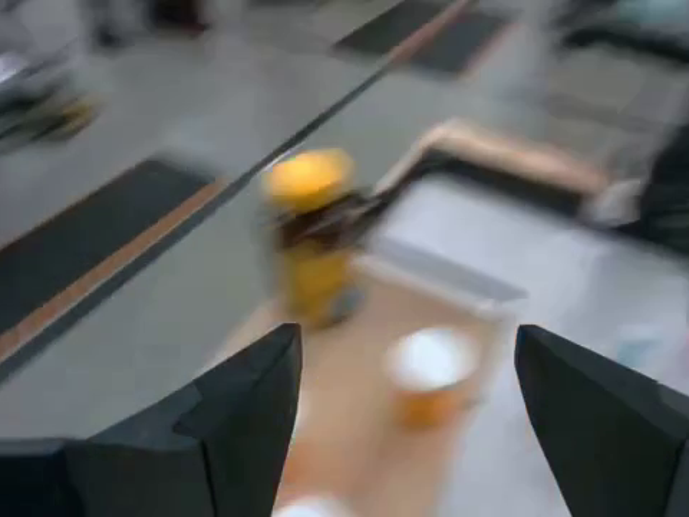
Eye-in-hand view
(1) How far from the camera would you say point (x=613, y=296) is?
A) 17.3 centimeters
B) 26.0 centimeters
C) 59.4 centimeters
D) 39.3 centimeters
Solution: C
(2) distance from camera to point (x=606, y=254)?
A) 113.2 centimeters
B) 64.7 centimeters
Solution: B
(3) point (x=330, y=210) vs point (x=190, y=39), which is further away
A) point (x=330, y=210)
B) point (x=190, y=39)
Solution: B
(4) Work out whether point (x=251, y=246) or point (x=639, y=305) is the more distant one.
A) point (x=251, y=246)
B) point (x=639, y=305)
Solution: A
(5) Tell me the distance between the camera and point (x=320, y=127).
A) 96.1 centimeters
B) 157.2 centimeters
C) 257.3 centimeters
D) 58.7 centimeters
Solution: C
(6) how far apart point (x=251, y=246) and point (x=639, y=305)
A) 378.4 centimeters
B) 243.1 centimeters
C) 156.2 centimeters
Solution: C
(7) I'd like to know the distance between point (x=613, y=296) and point (x=606, y=254).
A) 3.1 centimeters
B) 5.0 centimeters
C) 8.0 centimeters
D) 1.9 centimeters
Solution: C
(8) Length of the straight line joining point (x=330, y=210) and point (x=320, y=127)?
A) 433.3 centimeters
B) 799.9 centimeters
C) 127.1 centimeters
D) 234.7 centimeters
Solution: D
